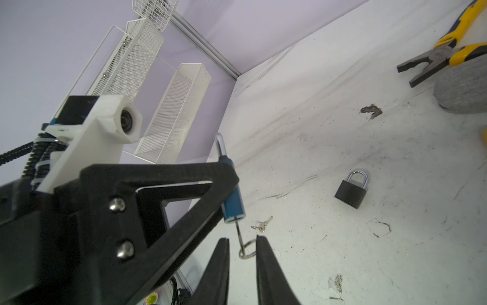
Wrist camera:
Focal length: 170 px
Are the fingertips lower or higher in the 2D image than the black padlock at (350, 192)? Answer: lower
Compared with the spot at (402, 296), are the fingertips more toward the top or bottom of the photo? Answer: top
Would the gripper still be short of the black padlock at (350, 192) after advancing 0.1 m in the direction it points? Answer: yes
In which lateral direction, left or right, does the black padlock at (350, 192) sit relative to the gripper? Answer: right
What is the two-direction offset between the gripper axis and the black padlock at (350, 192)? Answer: 0.161 m right and 0.078 m down
